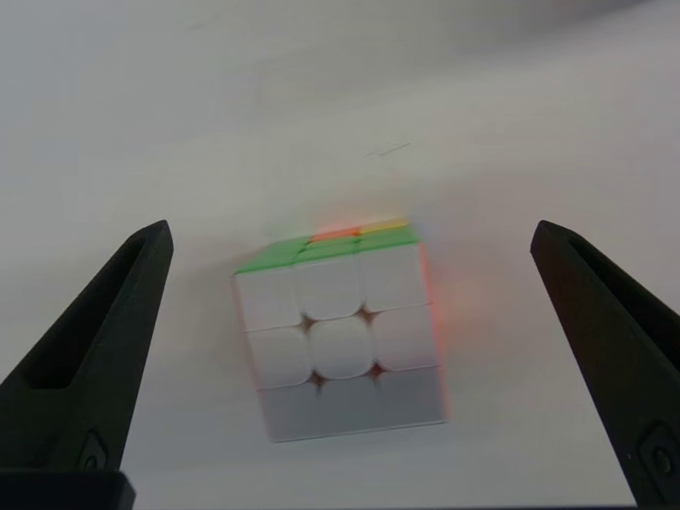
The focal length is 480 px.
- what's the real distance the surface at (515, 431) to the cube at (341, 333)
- About 10.5 centimeters, straight-line.
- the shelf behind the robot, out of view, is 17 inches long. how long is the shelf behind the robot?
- 17 inches
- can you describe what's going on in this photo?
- a puzzle cube with a white face towards the camera sits on a plain pale surface. two dark gripper fingers reach in from the left and right sides, with the cube between them but not touching it.
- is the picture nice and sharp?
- not really, it's a bit soft and hazy, especially across the pale surface.
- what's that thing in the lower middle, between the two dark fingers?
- a rubik's-style puzzle cube
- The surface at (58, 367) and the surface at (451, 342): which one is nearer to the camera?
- The surface at (58, 367) is in front.
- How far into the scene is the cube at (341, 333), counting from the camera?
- It's 14.0 centimeters away.
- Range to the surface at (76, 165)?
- It's about 19.4 centimeters away.
